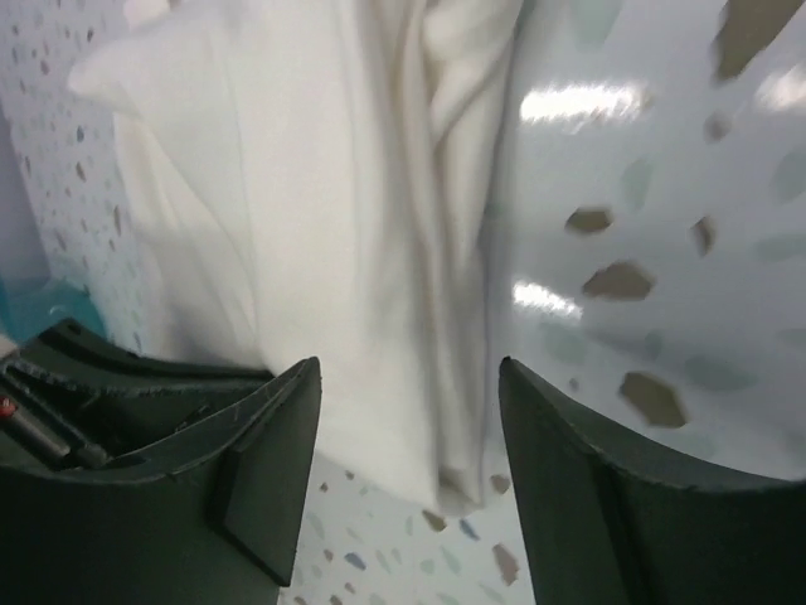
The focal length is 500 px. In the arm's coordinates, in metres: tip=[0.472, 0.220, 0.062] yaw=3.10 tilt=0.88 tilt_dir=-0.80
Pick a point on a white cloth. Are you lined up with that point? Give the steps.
White cloth: at (306, 144)
Where the gripper would land if it went straight down: (494, 329)
Offset right in the picture: about -0.068 m
Offset up in the picture: about 0.065 m
Picture right, in the arm's axes = (cos(yaw), sin(yaw)) = (cos(3.10), sin(3.10)) = (-0.999, 0.042)
Picture up, in the arm's axes = (-sin(yaw), cos(yaw)) = (-0.042, -0.999)
Move = offset right * picture right + offset up * picture up = -0.068 * (-0.999, 0.042) + 0.065 * (-0.042, -0.999) = (0.065, -0.068) m
Target = tip + move = (0.472, 0.220) + (0.065, -0.068) = (0.537, 0.152) m
Distance to move = sqrt(0.065^2 + (-0.068)^2) = 0.094 m
Lined up (within 0.02 m)? 0.094 >= 0.02, so no
